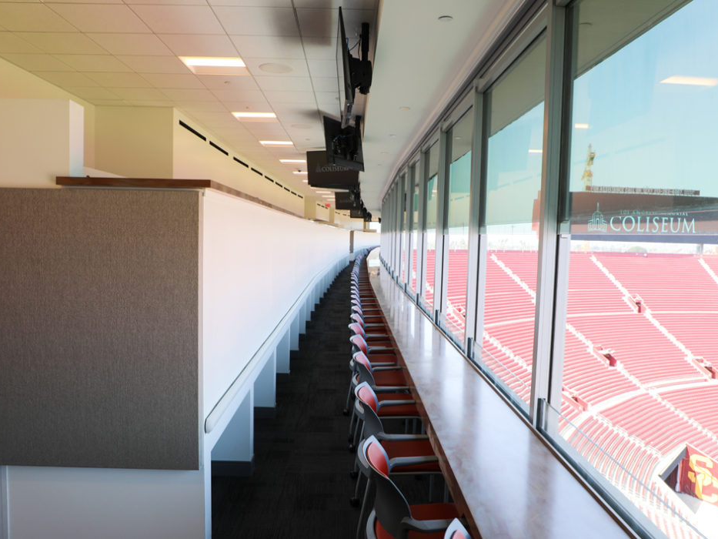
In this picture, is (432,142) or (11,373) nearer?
(11,373)

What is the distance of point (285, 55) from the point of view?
14.9ft

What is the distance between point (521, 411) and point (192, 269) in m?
1.70

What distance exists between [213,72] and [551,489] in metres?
5.01

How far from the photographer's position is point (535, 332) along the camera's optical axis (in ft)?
7.26

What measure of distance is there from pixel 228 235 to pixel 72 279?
671 millimetres

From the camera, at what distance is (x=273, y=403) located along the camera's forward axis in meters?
3.95

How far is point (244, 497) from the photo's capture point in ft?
9.07

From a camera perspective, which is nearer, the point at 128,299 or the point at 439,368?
the point at 128,299

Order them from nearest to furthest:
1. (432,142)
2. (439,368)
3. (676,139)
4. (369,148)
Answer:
(676,139) < (439,368) < (432,142) < (369,148)

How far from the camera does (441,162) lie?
4.87 m

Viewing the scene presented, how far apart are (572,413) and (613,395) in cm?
335

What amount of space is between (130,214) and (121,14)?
2.71 m

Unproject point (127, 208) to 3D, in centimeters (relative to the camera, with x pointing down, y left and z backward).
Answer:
(-25, 94, -195)

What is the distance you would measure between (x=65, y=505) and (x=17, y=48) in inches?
180

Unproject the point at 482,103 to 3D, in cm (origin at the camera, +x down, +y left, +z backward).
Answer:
(-117, -88, -337)

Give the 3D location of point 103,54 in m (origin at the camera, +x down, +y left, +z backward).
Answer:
(-2.10, 2.50, -4.71)

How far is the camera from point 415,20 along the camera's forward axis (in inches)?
105

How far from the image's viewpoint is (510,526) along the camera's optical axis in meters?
1.42

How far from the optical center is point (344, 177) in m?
6.97

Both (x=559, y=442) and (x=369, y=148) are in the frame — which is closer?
(x=559, y=442)

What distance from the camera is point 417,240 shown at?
7.12 meters

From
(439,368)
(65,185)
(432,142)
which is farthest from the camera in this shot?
(432,142)
